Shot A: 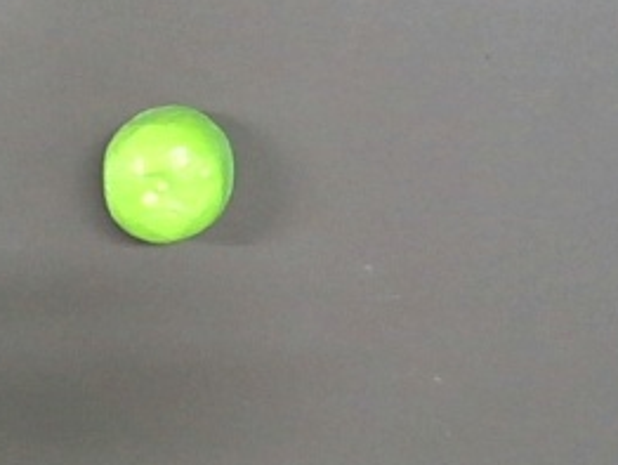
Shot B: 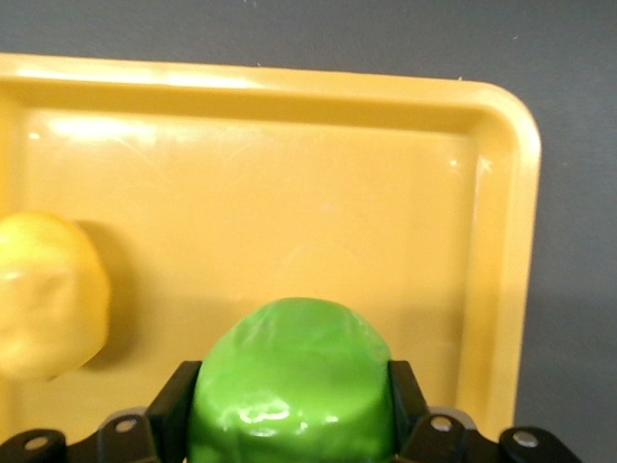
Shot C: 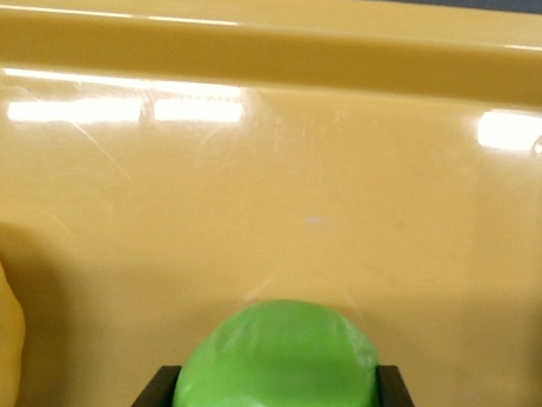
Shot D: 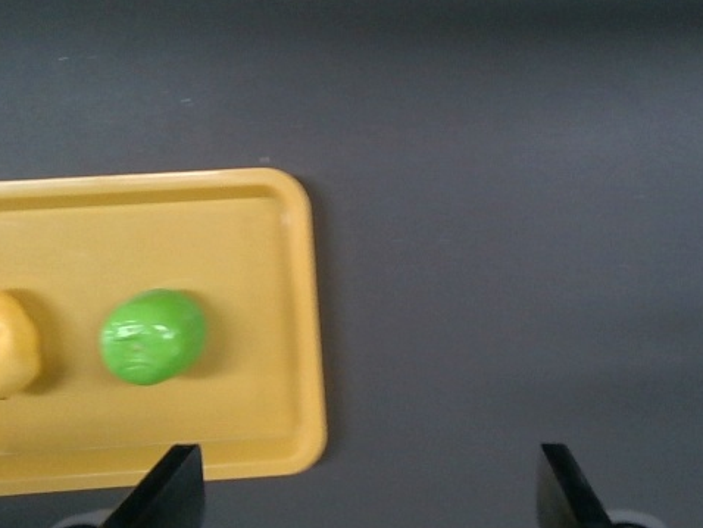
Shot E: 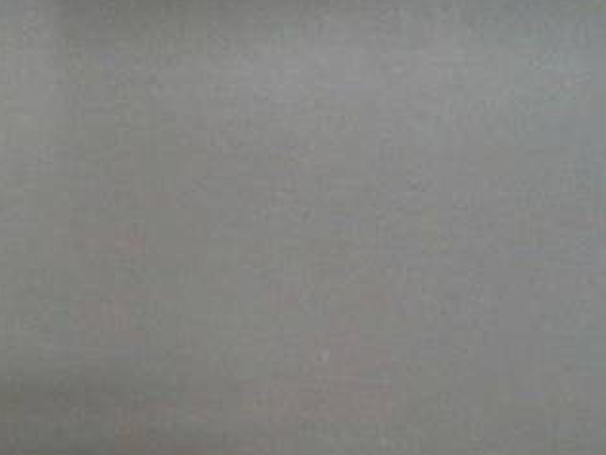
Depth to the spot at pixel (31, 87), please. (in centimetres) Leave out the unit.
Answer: 54.5
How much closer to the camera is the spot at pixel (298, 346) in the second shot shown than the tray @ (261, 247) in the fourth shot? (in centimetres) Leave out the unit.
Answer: 37.0
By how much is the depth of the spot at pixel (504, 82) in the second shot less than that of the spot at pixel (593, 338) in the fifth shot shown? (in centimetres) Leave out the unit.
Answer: 36.3
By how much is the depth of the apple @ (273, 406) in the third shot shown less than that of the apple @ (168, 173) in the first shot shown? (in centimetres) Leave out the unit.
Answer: 37.0
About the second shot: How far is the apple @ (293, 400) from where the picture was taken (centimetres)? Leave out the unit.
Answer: 11.8
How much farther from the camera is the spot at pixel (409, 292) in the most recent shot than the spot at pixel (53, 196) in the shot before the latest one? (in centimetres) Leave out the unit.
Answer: 11.7
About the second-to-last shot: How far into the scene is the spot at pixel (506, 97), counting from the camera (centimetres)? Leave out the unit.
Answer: 48.5
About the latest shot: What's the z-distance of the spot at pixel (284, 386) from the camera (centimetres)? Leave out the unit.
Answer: 59.0
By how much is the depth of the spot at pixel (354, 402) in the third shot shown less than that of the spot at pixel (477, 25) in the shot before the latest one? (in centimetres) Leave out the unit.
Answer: 35.8
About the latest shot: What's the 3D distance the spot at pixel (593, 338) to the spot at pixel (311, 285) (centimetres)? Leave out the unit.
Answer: 23.1
